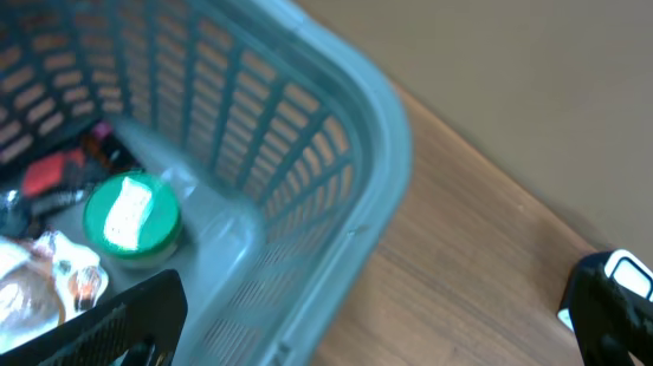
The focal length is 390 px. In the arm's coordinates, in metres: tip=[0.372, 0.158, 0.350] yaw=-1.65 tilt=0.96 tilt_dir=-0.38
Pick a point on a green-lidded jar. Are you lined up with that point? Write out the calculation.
Green-lidded jar: pixel (133, 223)
Spot straight below the gripper: (300, 308)
Gap right in the image ≈ -0.100 m
Gap up in the image ≈ 0.066 m
Image right, in the arm's axes = (cos(yaw), sin(yaw)) = (cos(-1.65), sin(-1.65)) = (-0.079, -0.997)
Image up, in the arm's axes = (-sin(yaw), cos(yaw)) = (0.997, -0.079)
Move = gap right * image right + gap up * image up = -0.100 * (-0.079, -0.997) + 0.066 * (0.997, -0.079) = (0.074, 0.094) m
Goal = tip + move = (0.372, 0.158) + (0.074, 0.094) = (0.446, 0.252) m
Distance to move = sqrt(0.074^2 + 0.094^2) = 0.120 m
Lined up (within 0.02 m)? 0.120 >= 0.02, so no
